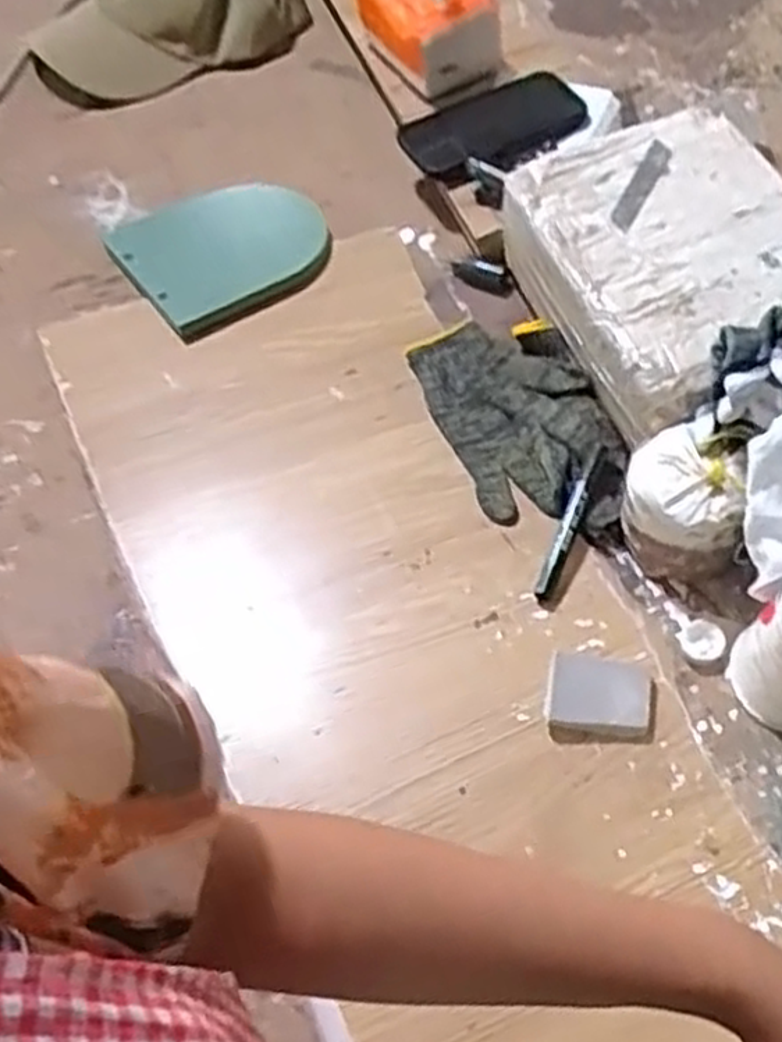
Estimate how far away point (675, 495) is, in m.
0.649
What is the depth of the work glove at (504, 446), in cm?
76.1
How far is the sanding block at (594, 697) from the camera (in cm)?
66.0
